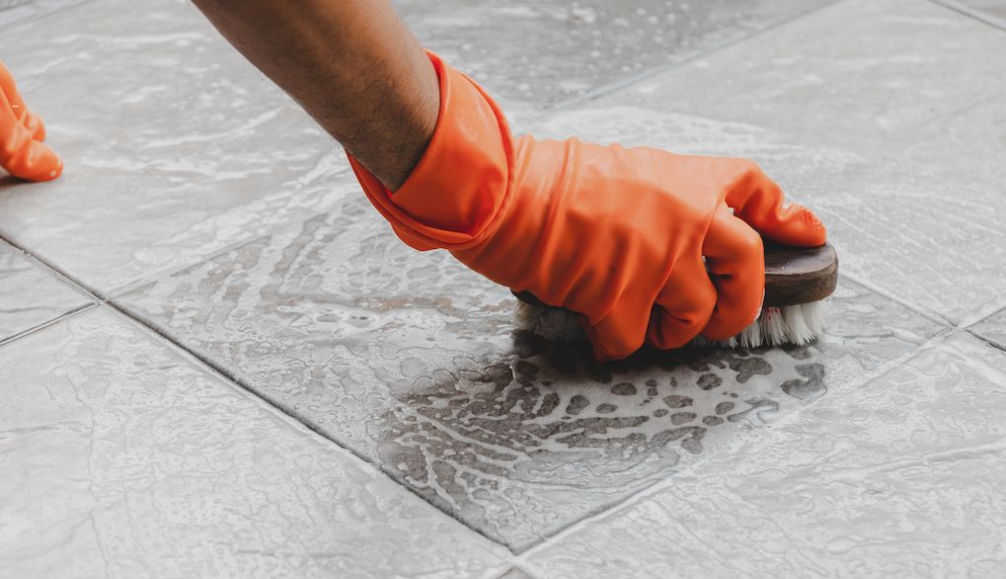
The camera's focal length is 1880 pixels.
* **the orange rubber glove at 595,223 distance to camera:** 33.2 inches
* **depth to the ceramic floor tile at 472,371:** 34.8 inches
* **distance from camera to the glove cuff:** 32.3 inches
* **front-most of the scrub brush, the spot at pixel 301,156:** The scrub brush
